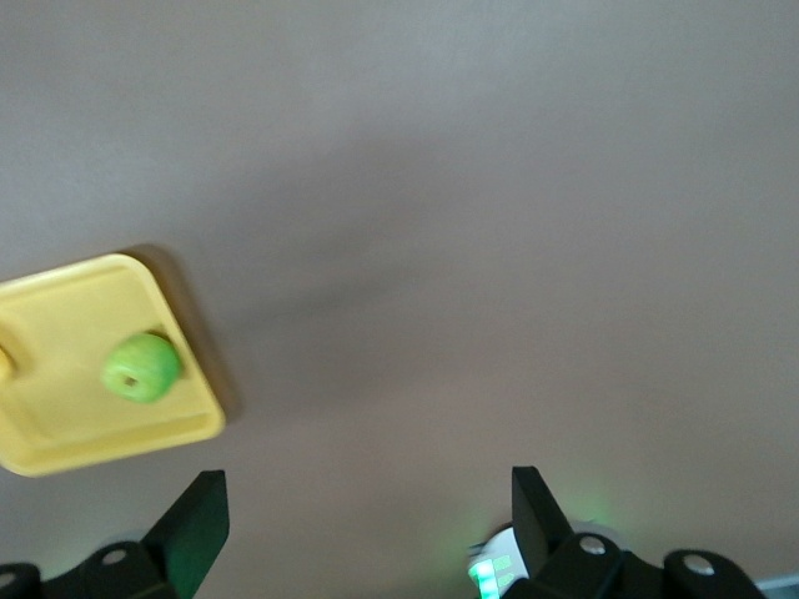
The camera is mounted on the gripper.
Operator: the apple at column 142, row 367, width
Roughly is fine.
Robot: 0.08 metres
